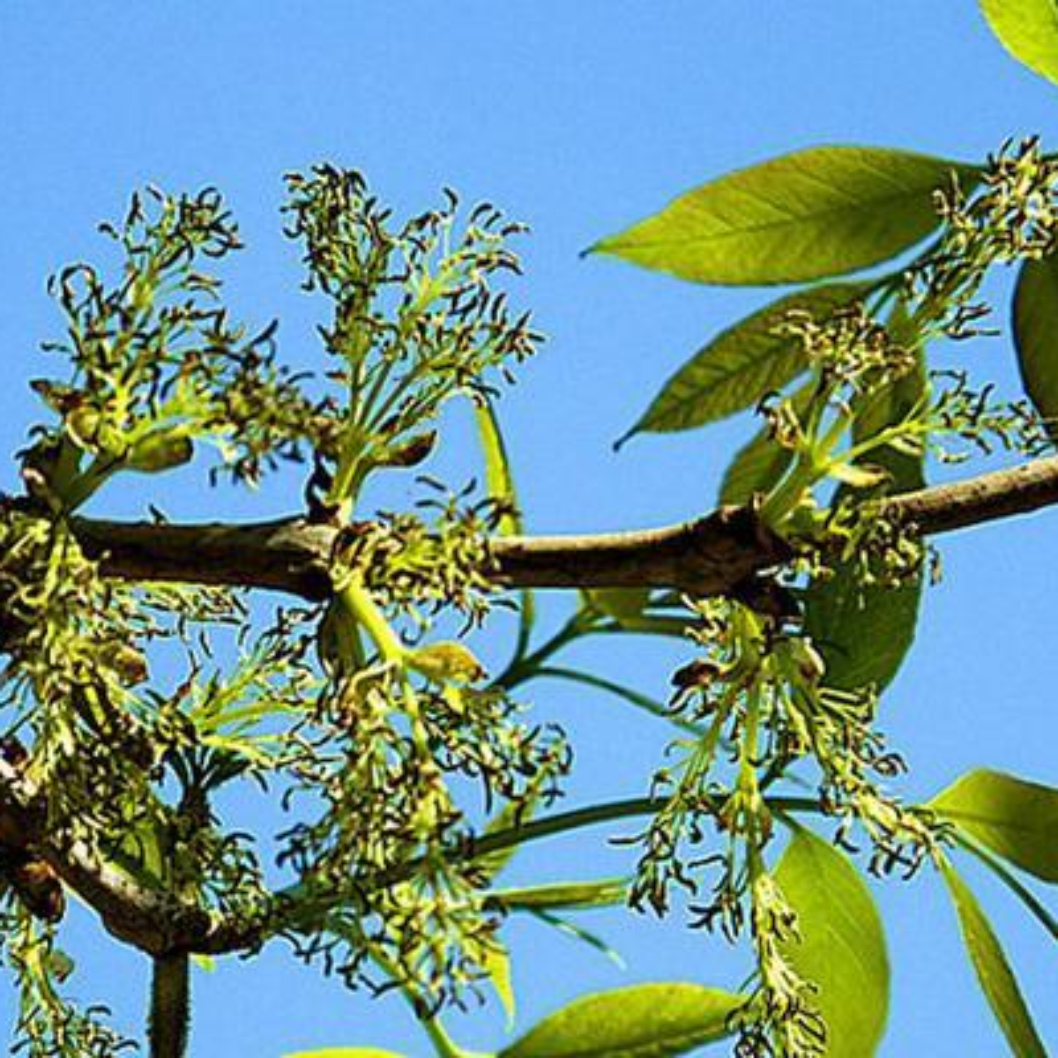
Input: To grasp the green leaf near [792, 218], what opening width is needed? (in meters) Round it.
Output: It measures about 0.02 m.
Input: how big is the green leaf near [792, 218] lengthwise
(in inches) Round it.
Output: I make the green leaf near [792, 218] about 2 in.
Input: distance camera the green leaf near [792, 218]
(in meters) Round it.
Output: The green leaf near [792, 218] sits about 0.51 m away.
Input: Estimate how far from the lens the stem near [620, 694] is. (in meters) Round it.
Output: 0.55 m, roughly.
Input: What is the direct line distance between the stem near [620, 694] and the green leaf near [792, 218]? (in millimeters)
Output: approx 82 mm
